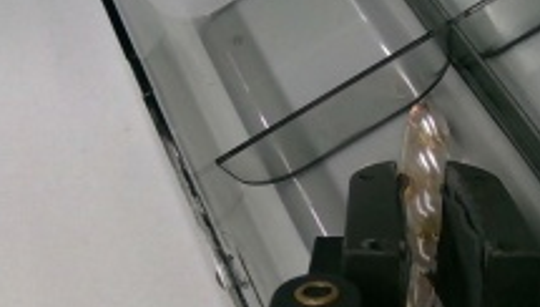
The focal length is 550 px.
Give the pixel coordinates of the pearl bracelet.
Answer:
[423, 195]

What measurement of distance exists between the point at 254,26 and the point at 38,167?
0.075 metres

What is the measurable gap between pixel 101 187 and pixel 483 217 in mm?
116

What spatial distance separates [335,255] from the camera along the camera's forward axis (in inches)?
3.20

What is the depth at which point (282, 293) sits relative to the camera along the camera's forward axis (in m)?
0.068

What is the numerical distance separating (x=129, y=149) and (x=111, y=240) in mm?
26

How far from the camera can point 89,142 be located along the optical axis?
0.169 metres

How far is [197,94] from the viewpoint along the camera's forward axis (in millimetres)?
162

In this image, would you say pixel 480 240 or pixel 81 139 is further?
pixel 81 139

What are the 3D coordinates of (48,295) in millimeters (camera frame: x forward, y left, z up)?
(155, 57, -38)

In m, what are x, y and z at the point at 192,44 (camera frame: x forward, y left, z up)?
(0.169, 0.022, 0.032)

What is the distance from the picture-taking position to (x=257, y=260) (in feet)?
0.451

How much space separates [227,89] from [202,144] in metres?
0.017

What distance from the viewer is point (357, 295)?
0.066 m

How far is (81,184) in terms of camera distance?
0.164 m

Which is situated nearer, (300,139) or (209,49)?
(300,139)

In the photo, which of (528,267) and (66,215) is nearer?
(528,267)

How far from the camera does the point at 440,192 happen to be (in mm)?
92
